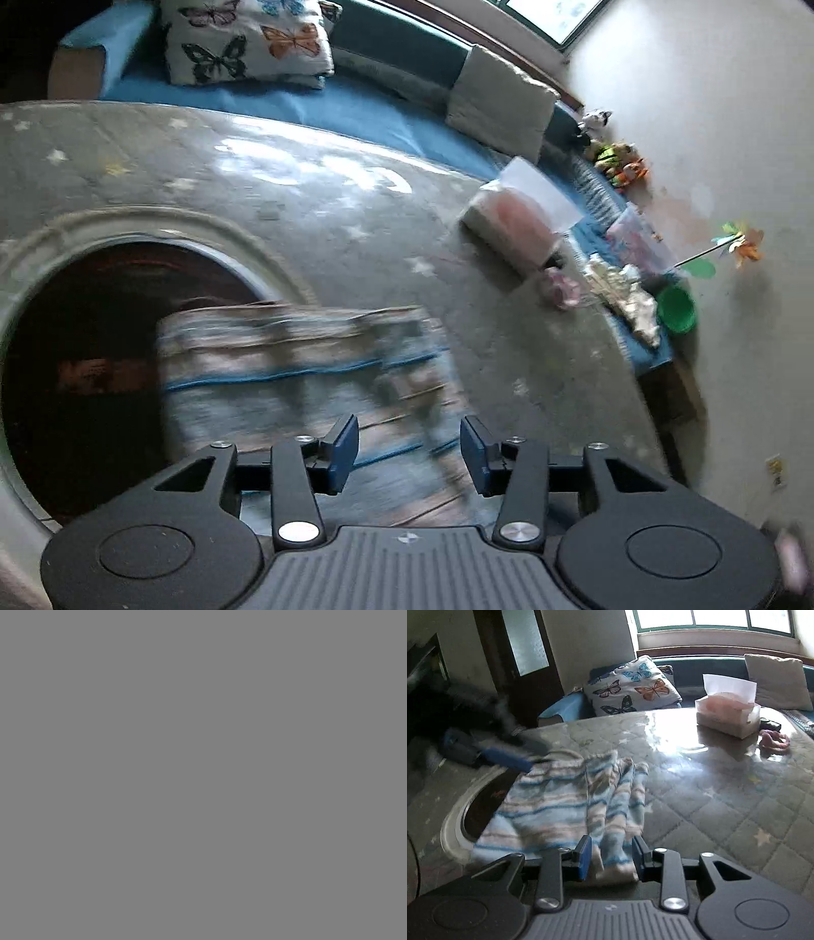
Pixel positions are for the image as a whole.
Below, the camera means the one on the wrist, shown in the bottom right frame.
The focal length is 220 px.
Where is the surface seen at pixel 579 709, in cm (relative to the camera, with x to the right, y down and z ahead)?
(-23.4, -49.5, 154.5)

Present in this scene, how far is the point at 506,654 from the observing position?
2.143 metres

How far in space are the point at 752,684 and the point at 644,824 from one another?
1.093ft

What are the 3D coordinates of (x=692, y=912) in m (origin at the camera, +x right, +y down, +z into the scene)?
(0.024, 0.040, 0.050)

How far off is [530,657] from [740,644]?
8.093 feet

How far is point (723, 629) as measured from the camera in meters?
1.746

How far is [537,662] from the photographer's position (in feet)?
7.321

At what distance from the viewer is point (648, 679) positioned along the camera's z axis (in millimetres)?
1455

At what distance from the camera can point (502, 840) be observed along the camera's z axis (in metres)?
0.204

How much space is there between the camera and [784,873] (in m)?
0.137

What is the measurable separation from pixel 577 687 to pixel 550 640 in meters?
0.651

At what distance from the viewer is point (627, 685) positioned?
4.832ft

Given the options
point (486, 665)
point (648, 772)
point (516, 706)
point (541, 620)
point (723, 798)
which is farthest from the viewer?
point (516, 706)

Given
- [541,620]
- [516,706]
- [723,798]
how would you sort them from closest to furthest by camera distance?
[723,798] → [541,620] → [516,706]

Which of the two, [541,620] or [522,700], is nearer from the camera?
[541,620]

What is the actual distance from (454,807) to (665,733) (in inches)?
18.91

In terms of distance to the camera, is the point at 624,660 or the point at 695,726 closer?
the point at 695,726

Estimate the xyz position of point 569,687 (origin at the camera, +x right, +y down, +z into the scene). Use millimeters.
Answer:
(-410, -891, 2022)

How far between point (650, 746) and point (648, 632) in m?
2.286

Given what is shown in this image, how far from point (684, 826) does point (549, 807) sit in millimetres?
164

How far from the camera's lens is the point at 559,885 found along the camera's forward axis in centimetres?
6.4

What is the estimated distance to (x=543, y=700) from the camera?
7.657ft

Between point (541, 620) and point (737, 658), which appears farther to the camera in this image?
point (541, 620)
